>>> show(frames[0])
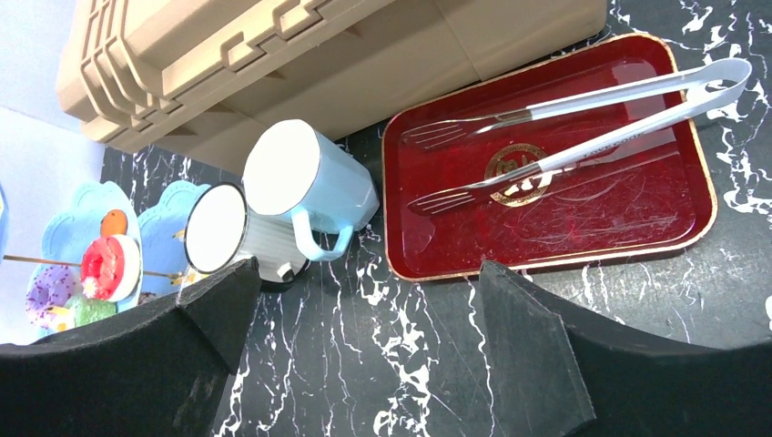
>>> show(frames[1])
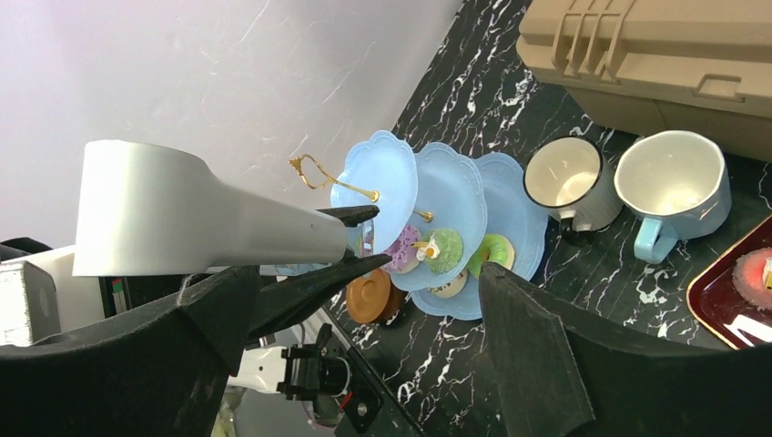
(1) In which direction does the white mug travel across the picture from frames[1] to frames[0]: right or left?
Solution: Left
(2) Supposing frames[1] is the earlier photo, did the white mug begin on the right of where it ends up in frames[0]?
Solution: Yes
